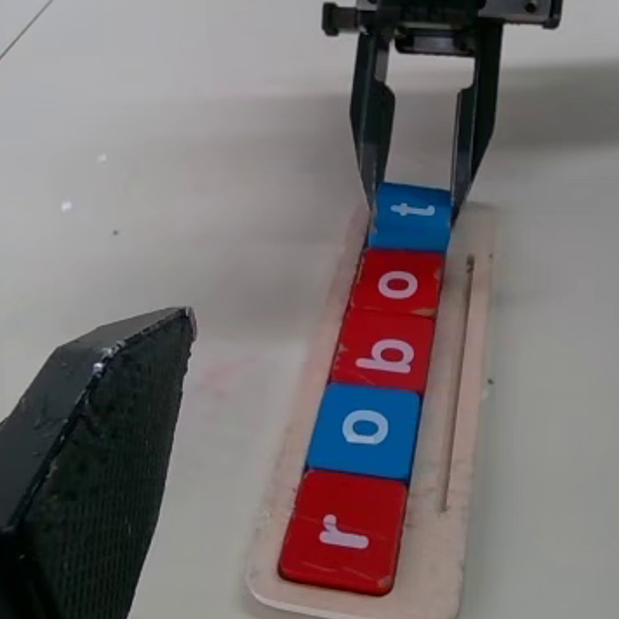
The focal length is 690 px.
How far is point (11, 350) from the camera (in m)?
0.242
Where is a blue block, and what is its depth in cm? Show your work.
Pixel: (364, 433)
Edges: (317, 423), (417, 437)
Size in the image = √((417 - 317)² + (437 - 423)²) = 101 px
Physical size ≈ 3.1 cm
Depth = focal length × physical size / size in the image = 690 × 3.1 / 101 = 21.2 cm
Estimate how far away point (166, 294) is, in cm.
25.8
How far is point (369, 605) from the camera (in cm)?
18.0
